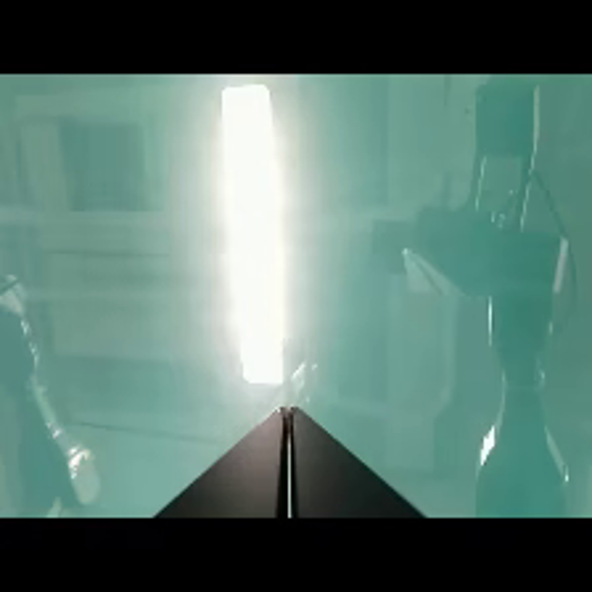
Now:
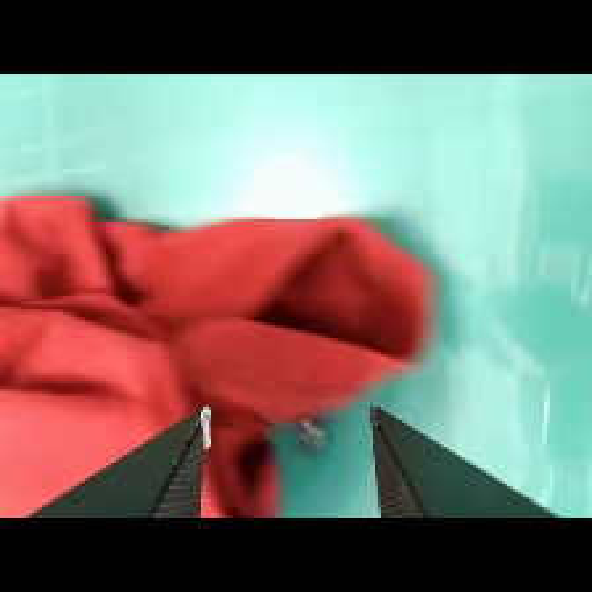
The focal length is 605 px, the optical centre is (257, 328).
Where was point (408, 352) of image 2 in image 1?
moved
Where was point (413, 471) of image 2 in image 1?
on the gripper
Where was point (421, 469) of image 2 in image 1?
on the gripper
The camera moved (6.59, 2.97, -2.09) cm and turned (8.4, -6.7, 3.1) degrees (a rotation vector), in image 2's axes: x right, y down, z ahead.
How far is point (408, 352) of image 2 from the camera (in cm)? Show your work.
Match in image 1: it moved, so can't triangulate
Depth ≈ 25.4 cm
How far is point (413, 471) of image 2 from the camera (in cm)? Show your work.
Match in image 1: it moves with the camera, so can't triangulate
Depth ≈ 12.5 cm
